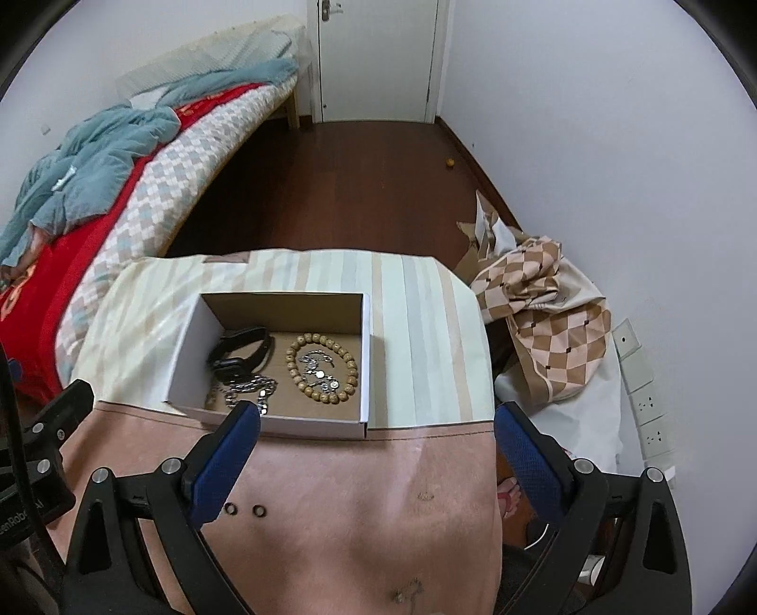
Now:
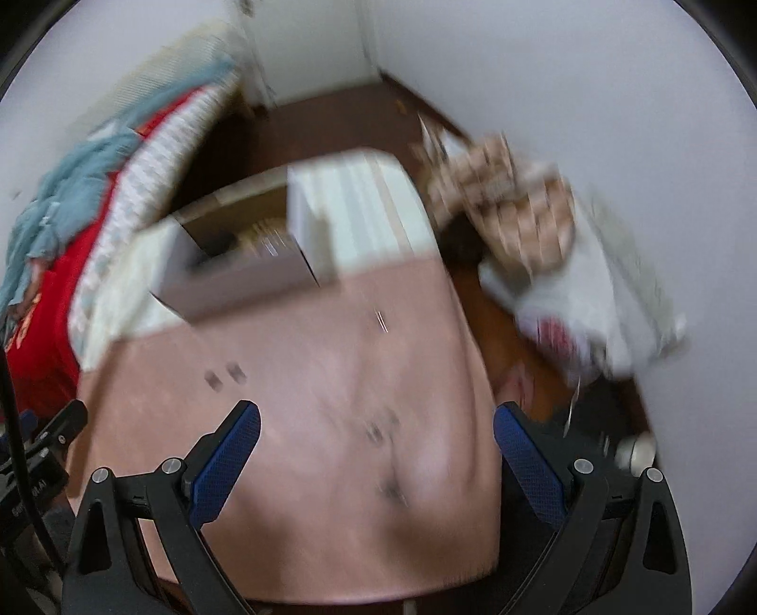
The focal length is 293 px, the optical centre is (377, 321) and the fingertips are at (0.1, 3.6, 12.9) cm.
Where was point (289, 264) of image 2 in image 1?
[345, 427]
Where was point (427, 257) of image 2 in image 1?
[484, 429]
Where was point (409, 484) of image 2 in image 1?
out of view
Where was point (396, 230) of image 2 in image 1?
[459, 388]
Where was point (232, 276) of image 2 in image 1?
[274, 421]
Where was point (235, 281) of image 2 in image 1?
[275, 426]
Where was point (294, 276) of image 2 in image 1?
[345, 434]
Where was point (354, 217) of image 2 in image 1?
[416, 350]
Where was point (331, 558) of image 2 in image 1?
out of view
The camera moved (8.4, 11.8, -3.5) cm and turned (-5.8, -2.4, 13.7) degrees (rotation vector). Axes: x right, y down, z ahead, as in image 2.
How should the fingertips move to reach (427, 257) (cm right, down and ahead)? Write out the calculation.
Match in image 1: (484, 429)
Lens distortion: too large to triangulate
Depth ≈ 29.9 cm
Right of the camera ≈ 5.3 cm
Down from the camera ≈ -6.8 cm
From the fingertips = (right, down, depth) - fingertips = (5.3, -6.8, 29.9) - (0.1, 3.6, 12.9) = (5.2, -10.4, 17.0) cm
If I closed now, would that point be between the fingertips? no
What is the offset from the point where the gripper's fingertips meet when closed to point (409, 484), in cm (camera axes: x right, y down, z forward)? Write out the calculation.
Match in image 1: out of view, so can't triangulate
Depth ≈ 20.7 cm
Right of the camera ≈ 2.6 cm
Down from the camera ≈ 13.1 cm
From the fingertips = (right, down, depth) - fingertips = (2.6, 13.1, 20.7) - (0.1, 3.6, 12.9) = (2.5, 9.5, 7.8) cm
If I closed now, would that point be between the fingertips? no
